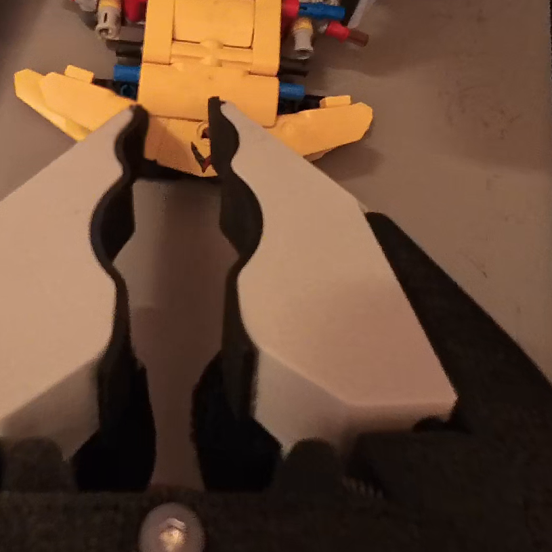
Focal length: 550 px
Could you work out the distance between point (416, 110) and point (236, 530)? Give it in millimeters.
About 183 mm
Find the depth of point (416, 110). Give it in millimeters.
About 208 mm
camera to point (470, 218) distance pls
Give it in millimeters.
About 206 mm
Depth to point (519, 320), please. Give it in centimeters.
About 20.4 cm
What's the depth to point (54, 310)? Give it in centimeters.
About 7.5 cm
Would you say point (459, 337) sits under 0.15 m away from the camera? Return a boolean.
True
